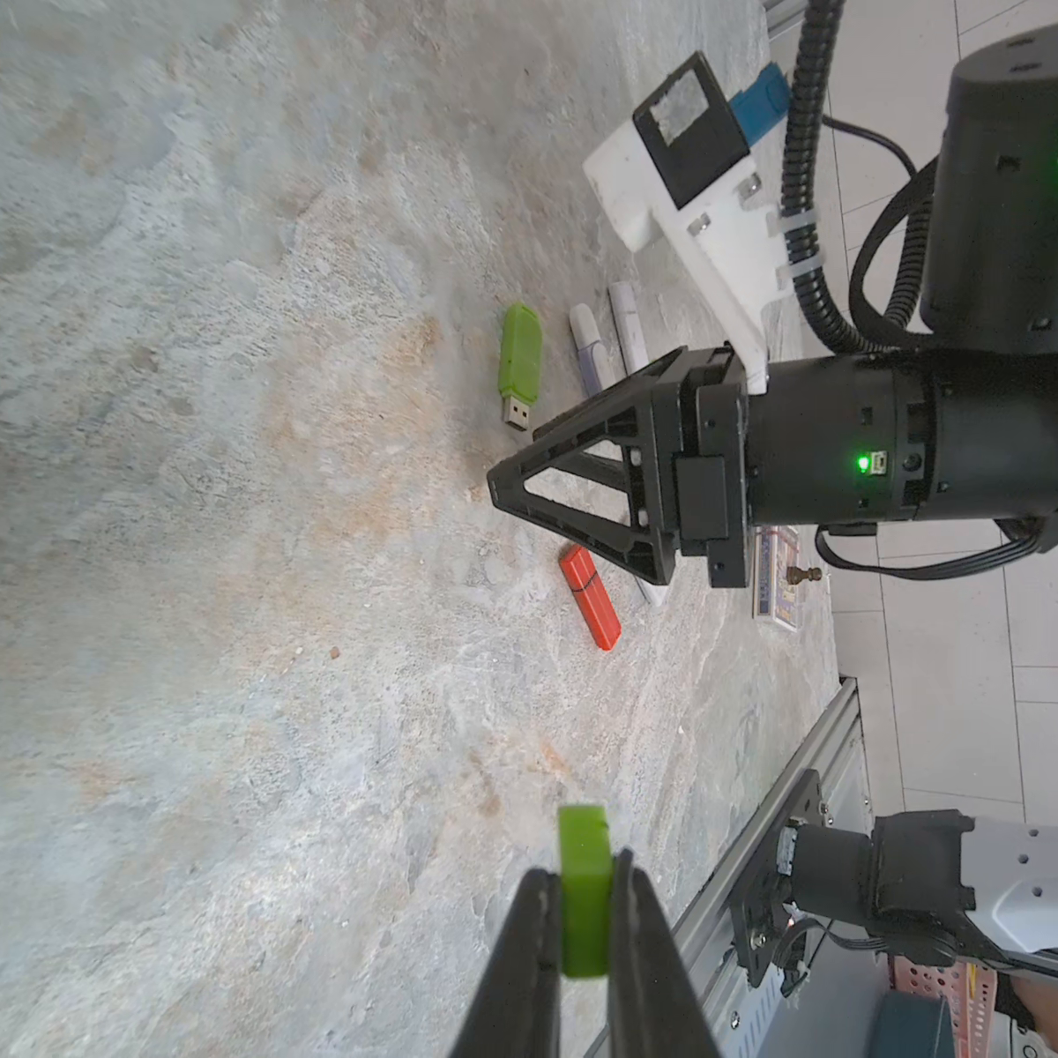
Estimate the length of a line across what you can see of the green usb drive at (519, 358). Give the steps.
Actual size ≈ 5.4 cm
Edge pixels: (514, 428), (524, 305)
Size in pixels = √((524 − 514)² + (428 − 305)²) = 123 px
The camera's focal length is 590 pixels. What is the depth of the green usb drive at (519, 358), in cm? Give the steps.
Depth = focal length × actual size ÷ size in pixels = 590 × 5.4 ÷ 123 = 25.9 cm
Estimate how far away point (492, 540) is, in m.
0.252
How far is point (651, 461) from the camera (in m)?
0.205
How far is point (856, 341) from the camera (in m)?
0.212
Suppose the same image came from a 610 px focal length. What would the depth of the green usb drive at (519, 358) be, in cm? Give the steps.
Depth = focal length × actual size ÷ size in pixels = 610 × 5.4 ÷ 123 = 26.8 cm
